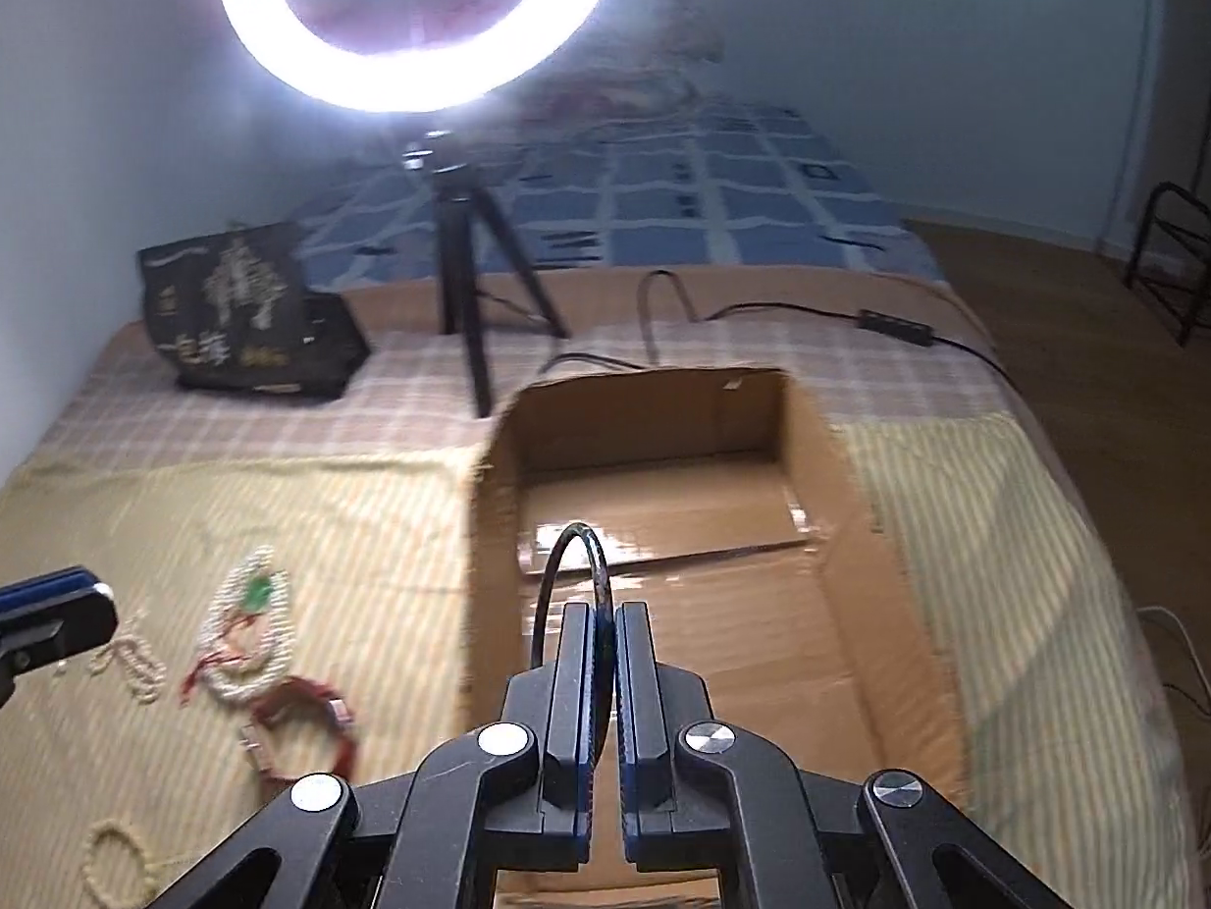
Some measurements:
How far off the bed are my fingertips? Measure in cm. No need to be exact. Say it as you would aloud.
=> Fourteen centimetres.
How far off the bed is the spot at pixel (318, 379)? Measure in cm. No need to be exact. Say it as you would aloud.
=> Two centimetres.
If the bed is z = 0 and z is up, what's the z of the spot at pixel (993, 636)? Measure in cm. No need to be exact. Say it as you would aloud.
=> Zero centimetres.
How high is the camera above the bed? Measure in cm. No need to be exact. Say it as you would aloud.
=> Twenty-six centimetres.
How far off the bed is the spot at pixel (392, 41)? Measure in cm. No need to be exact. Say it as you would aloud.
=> Twenty-six centimetres.
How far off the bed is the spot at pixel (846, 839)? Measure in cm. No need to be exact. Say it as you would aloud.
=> Eighteen centimetres.
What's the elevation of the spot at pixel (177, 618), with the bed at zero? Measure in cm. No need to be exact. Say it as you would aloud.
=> Zero centimetres.
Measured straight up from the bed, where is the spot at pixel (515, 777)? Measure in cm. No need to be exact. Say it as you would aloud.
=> Eighteen centimetres.
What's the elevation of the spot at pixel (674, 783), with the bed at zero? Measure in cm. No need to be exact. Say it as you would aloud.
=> Seventeen centimetres.
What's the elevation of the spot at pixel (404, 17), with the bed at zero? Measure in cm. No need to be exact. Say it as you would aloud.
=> Twenty-seven centimetres.
